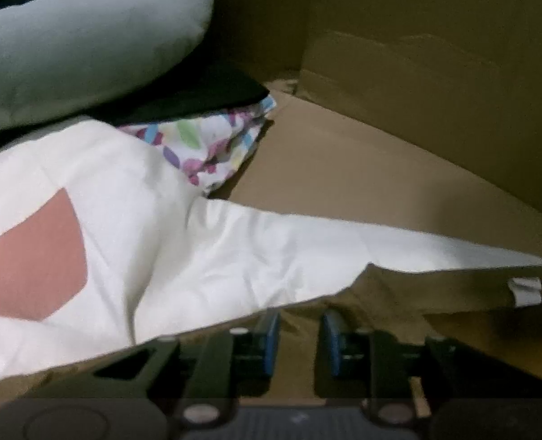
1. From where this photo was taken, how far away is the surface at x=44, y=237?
The range from the camera to the surface at x=44, y=237 is 12.8 cm.
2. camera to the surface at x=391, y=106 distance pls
The distance from the camera to the surface at x=391, y=106 is 27.8 cm.
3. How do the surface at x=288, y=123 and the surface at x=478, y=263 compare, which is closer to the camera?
Comparing the surface at x=288, y=123 and the surface at x=478, y=263, the smaller distance from the camera belongs to the surface at x=478, y=263.
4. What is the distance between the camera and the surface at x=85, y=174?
Relative to the camera, the surface at x=85, y=174 sits at a depth of 14.7 cm.
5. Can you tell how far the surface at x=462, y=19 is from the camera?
In camera coordinates, the surface at x=462, y=19 has a depth of 19.2 cm.
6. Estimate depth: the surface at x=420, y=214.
The surface at x=420, y=214 sits 23.8 cm from the camera.
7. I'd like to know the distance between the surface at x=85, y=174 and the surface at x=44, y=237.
The Euclidean distance from the surface at x=85, y=174 to the surface at x=44, y=237 measures 3.7 cm.
